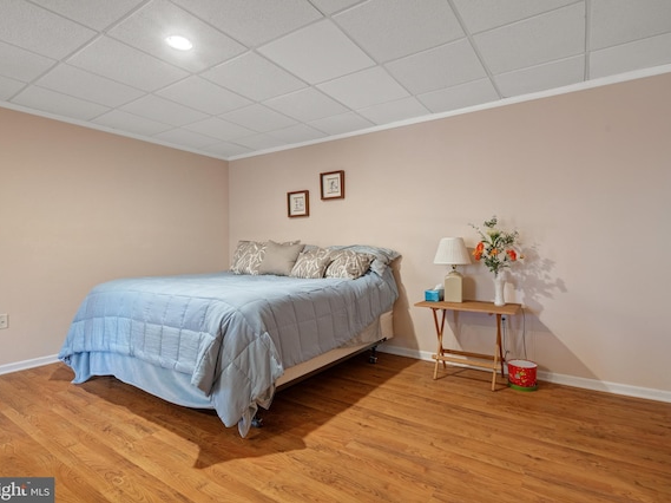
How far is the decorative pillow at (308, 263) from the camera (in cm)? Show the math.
Endpoints: (289, 275), (331, 252)
Physical size ≈ 44.7 cm
Size in pixels = √((331 - 289)² + (275 - 252)²) = 48 px
Focal length ≈ 360 px
Distance = focal length × physical size / size in pixels = 360 × 44.7 / 48 = 335.3 cm
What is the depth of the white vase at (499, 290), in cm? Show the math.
Endpoints: (499, 270), (499, 306)
Physical size ≈ 28.4 cm
Size in pixels = 306 - 270 = 36 px
Distance = focal length × physical size / size in pixels = 360 × 28.4 / 36 = 284.0 cm
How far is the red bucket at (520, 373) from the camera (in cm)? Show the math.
Endpoints: (522, 359), (522, 390)
Physical size ≈ 22.8 cm
Size in pixels = 390 - 359 = 31 px
Distance = focal length × physical size / size in pixels = 360 × 22.8 / 31 = 264.8 cm
